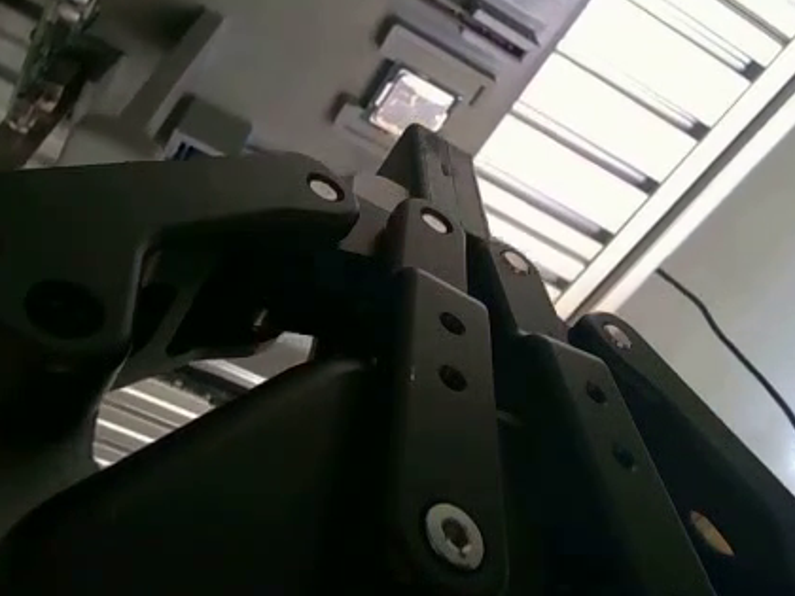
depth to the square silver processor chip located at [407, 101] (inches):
14.2
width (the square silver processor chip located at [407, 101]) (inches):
1.4
